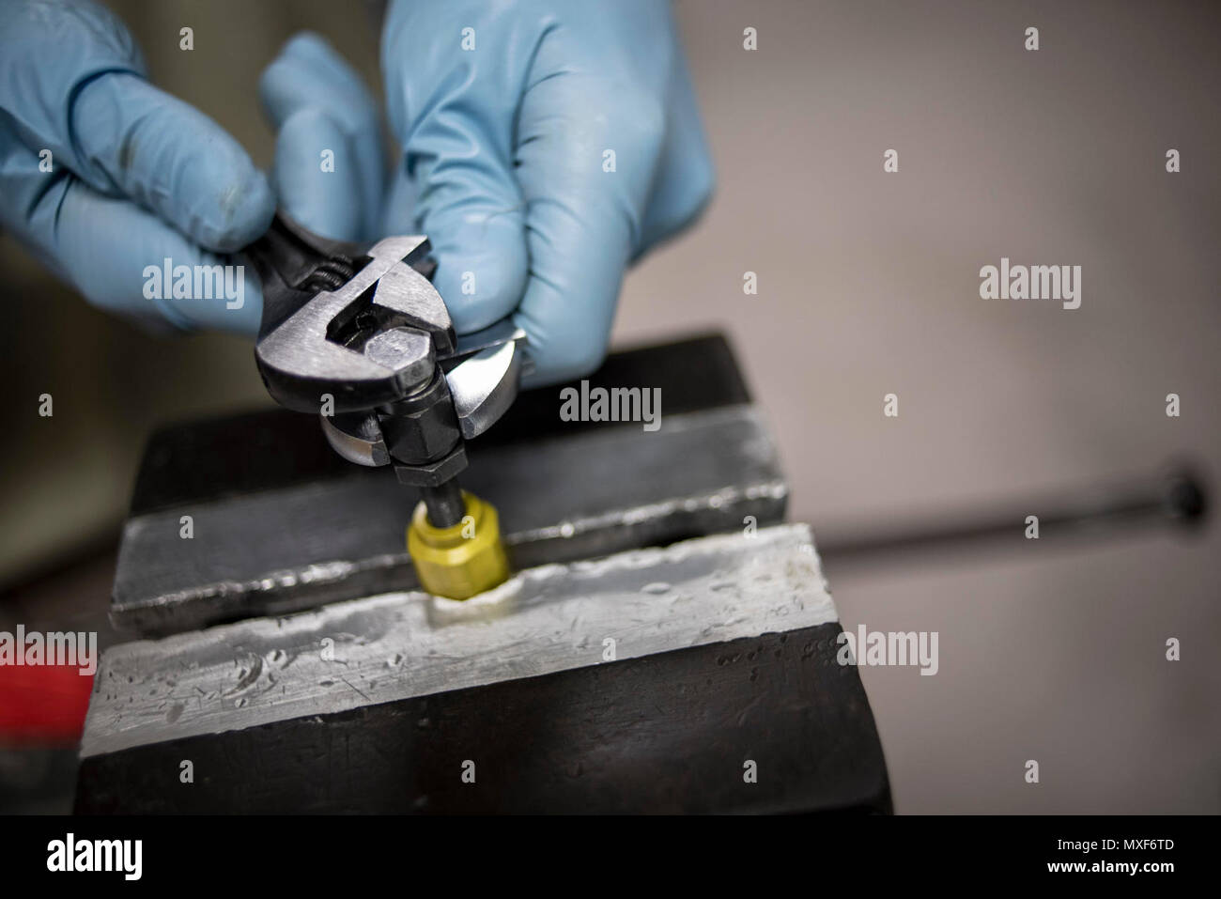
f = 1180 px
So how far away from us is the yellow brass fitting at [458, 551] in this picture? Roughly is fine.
Maybe 22 centimetres.
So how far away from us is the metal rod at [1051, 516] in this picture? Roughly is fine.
Maybe 36 centimetres.
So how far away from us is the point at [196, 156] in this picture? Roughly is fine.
Maybe 24 centimetres.
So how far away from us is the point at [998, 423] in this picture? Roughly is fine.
Maybe 46 centimetres.
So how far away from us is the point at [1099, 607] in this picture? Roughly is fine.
Maybe 41 centimetres.
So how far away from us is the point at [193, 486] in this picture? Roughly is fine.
Maybe 25 centimetres.
